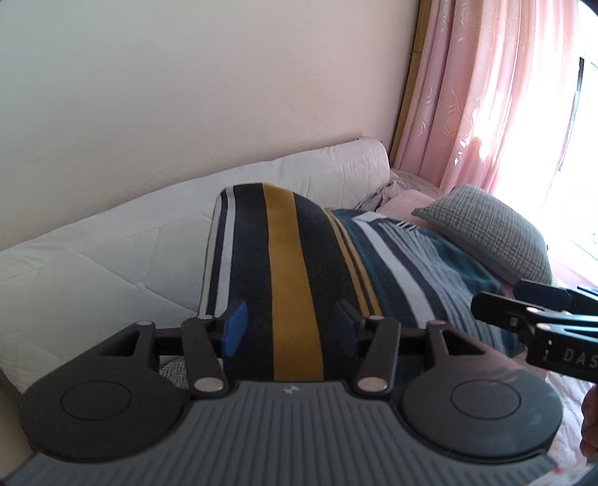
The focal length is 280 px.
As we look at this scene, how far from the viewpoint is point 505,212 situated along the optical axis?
58.7cm

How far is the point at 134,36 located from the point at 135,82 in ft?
0.307

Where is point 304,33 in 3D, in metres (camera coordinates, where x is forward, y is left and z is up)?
(0.688, -0.040, 0.623)

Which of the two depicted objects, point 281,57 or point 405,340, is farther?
point 281,57

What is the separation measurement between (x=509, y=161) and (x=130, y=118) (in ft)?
5.755

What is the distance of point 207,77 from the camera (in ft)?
1.753

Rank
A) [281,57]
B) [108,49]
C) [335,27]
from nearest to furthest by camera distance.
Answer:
[108,49] → [281,57] → [335,27]

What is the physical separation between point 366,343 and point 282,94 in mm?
799

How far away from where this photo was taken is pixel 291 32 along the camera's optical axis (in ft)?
2.132

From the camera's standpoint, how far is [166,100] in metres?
0.483

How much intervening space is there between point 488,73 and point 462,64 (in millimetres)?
165

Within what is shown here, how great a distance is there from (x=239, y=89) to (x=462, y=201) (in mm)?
635

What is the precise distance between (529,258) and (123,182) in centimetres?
92.3

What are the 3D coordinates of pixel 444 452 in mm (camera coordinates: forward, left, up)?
(36, -30, -42)

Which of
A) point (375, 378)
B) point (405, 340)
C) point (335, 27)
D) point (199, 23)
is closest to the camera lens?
point (375, 378)

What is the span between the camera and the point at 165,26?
1.273ft

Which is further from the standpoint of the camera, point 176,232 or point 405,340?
point 176,232

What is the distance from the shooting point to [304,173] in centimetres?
76.1

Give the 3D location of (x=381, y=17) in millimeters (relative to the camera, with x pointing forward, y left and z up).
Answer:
(970, -431, 1049)

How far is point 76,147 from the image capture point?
369 mm

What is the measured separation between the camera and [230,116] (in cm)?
63.9

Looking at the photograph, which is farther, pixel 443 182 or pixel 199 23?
pixel 443 182

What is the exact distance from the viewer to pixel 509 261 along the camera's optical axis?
1.677 ft
